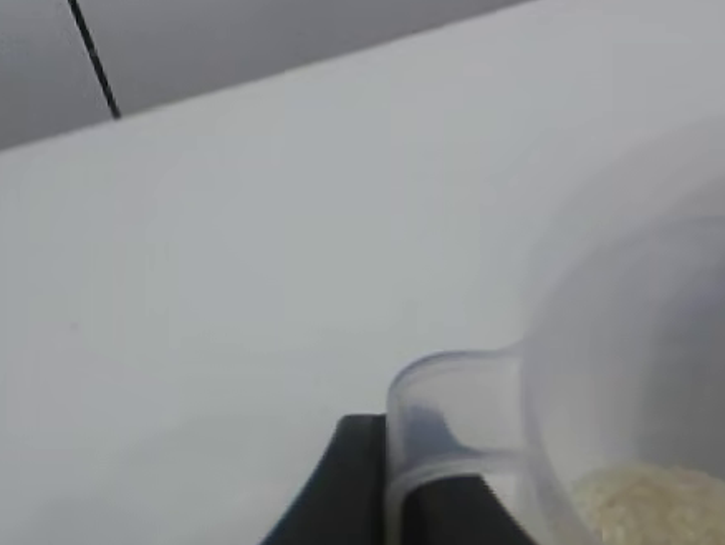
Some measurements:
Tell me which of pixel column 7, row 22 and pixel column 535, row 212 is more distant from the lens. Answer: Pixel column 7, row 22
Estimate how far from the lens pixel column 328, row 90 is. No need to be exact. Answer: 393 millimeters
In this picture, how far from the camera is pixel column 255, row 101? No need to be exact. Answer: 395 millimeters
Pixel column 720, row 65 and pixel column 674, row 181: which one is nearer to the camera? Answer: Pixel column 674, row 181
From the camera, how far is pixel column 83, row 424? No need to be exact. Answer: 270 millimeters
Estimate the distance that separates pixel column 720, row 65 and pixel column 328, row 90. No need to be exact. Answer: 172 millimeters
